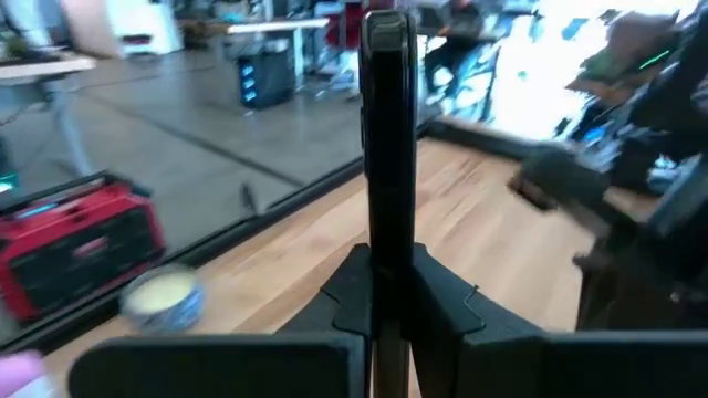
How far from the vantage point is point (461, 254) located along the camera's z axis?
0.425 metres

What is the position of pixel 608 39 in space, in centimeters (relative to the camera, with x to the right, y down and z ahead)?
(141.3, -91.4, 198.4)

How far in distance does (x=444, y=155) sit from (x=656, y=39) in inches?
72.87

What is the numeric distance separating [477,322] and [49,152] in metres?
3.332

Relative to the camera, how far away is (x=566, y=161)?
7.12 inches

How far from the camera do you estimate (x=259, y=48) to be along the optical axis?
138.82 inches

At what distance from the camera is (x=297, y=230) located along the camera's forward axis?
0.453 meters

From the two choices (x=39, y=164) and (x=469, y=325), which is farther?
(x=39, y=164)

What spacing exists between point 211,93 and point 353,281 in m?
4.519

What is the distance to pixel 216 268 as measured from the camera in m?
0.387

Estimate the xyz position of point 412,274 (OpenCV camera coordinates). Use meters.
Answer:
(0.013, 0.018, 0.087)

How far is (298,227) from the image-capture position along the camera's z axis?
458mm

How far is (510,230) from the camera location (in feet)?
1.564

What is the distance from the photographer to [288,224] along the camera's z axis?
1.515 feet

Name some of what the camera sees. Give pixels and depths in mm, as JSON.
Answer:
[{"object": "black phone", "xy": [388, 144], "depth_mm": 77}]

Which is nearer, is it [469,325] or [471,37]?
[469,325]

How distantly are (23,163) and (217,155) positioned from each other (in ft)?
4.012

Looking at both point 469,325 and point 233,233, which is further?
point 233,233
